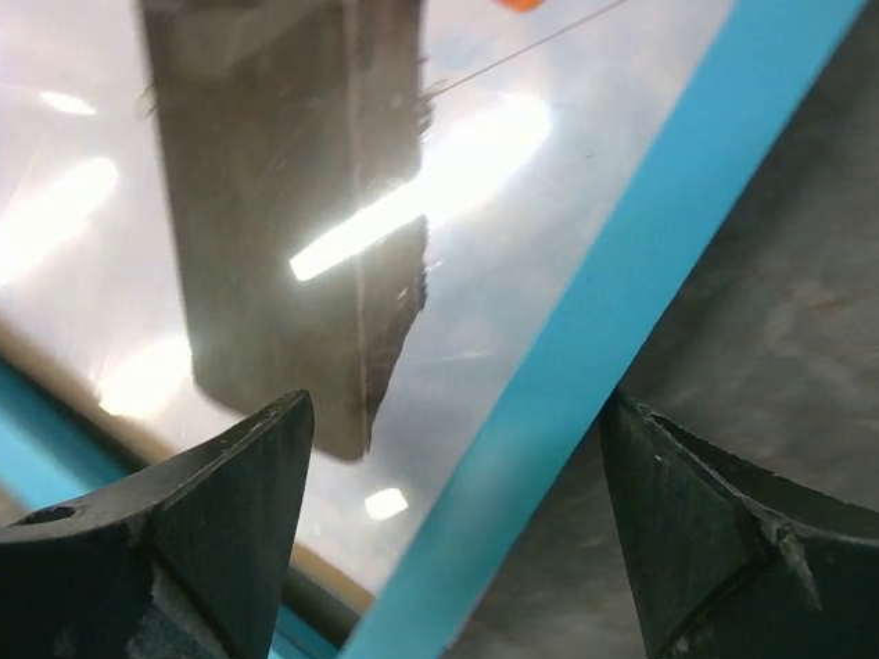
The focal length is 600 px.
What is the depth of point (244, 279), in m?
0.177
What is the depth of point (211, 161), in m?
0.176
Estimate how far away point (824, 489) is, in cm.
14.0
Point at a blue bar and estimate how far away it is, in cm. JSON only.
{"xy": [781, 35], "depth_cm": 11.5}
